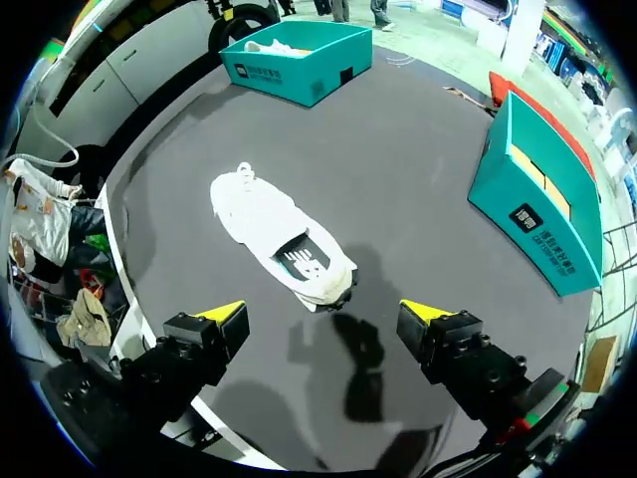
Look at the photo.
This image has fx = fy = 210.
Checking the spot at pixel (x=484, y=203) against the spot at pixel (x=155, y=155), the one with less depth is the spot at pixel (x=484, y=203).
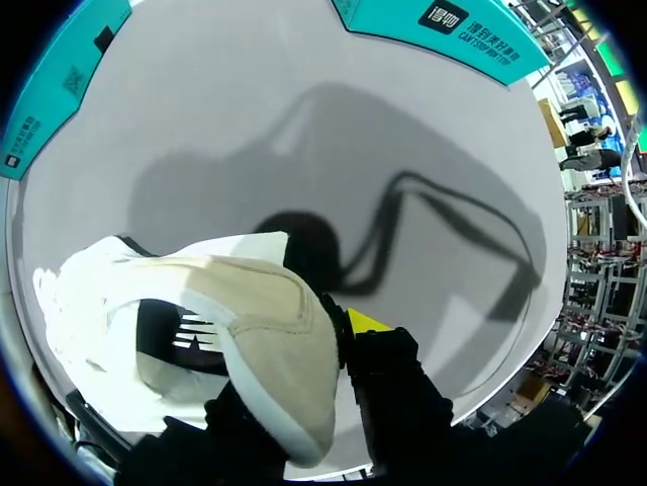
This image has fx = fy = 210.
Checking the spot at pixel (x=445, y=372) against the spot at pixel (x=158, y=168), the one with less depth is the spot at pixel (x=158, y=168).
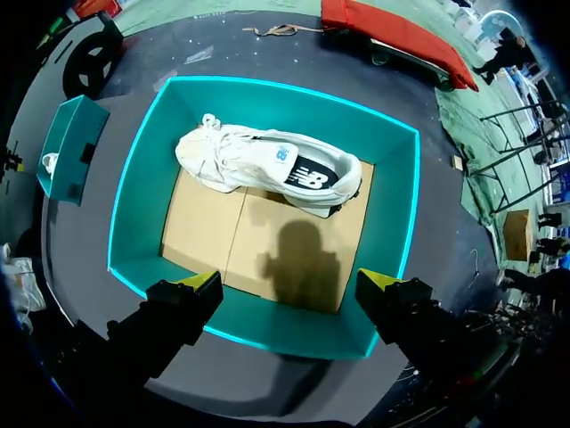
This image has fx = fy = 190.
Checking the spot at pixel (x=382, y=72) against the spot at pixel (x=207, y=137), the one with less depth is the spot at pixel (x=207, y=137).
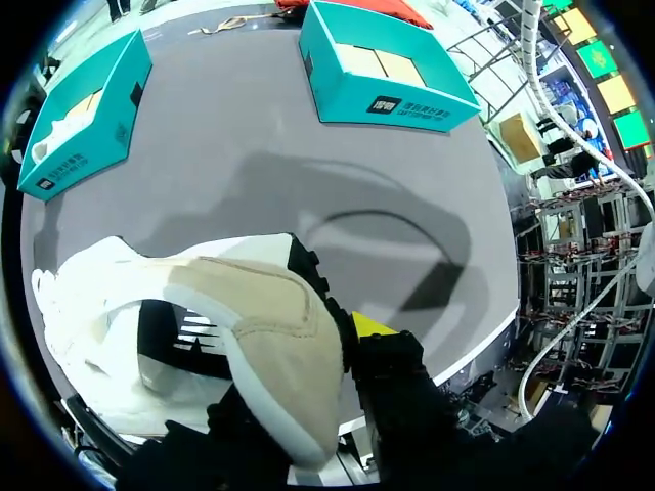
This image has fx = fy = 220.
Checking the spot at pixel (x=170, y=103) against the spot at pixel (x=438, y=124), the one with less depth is the spot at pixel (x=170, y=103).
